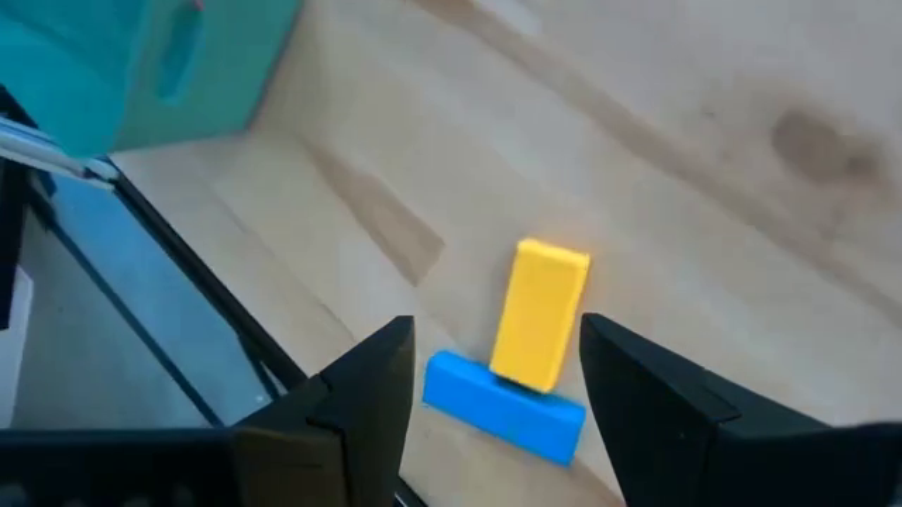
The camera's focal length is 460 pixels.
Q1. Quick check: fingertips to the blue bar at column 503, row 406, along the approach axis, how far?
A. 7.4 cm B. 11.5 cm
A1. A

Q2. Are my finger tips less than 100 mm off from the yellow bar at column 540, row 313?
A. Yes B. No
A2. A

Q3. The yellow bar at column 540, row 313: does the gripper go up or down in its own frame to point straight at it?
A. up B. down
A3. B

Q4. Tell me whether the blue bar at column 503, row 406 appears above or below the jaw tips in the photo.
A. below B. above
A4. A

